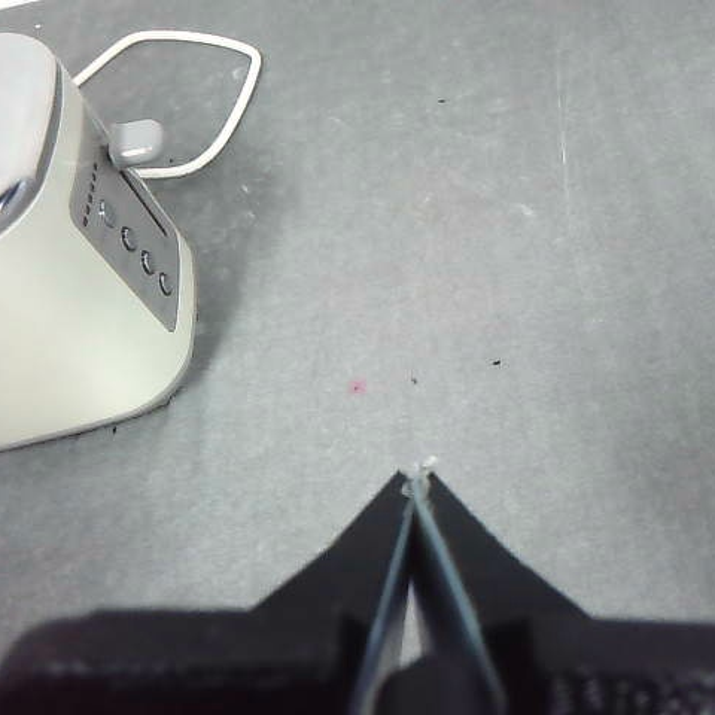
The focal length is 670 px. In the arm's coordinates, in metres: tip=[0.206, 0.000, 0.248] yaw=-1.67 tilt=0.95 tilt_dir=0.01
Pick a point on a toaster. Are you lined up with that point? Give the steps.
Toaster: at (67, 279)
Spot straight below the gripper: (494, 668)
Gap right in the image ~ -0.188 m
Gap up in the image ~ 0.154 m
Image right, in the arm's axes = (cos(yaw), sin(yaw)) = (cos(-1.67), sin(-1.67)) = (-0.099, -0.995)
Image up, in the arm's axes = (-sin(yaw), cos(yaw)) = (0.995, -0.099)
Move = gap right * image right + gap up * image up = -0.188 * (-0.099, -0.995) + 0.154 * (0.995, -0.099) = (0.172, 0.172) m
Target = tip + move = (0.206, 0.000) + (0.172, 0.172) = (0.378, 0.172) m
Distance to move = sqrt(0.172**2 + 0.172**2) = 0.243 m
Lined up (within 0.02 m)? 0.243 >= 0.02, so no
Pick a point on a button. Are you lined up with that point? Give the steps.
Button: at (107, 215)
Spot straight below the gripper: (494, 668)
Gap right in the image ~ -0.180 m
Gap up in the image ~ 0.196 m
Image right, in the arm's axes = (cos(yaw), sin(yaw)) = (cos(-1.67), sin(-1.67)) = (-0.099, -0.995)
Image up, in the arm's axes = (-sin(yaw), cos(yaw)) = (0.995, -0.099)
Move = gap right * image right + gap up * image up = -0.180 * (-0.099, -0.995) + 0.196 * (0.995, -0.099) = (0.213, 0.160) m
Target = tip + move = (0.206, 0.000) + (0.213, 0.160) = (0.419, 0.160) m
Distance to move = sqrt(0.213**2 + 0.160**2) = 0.266 m
Lined up (within 0.02 m)? 0.266 >= 0.02, so no
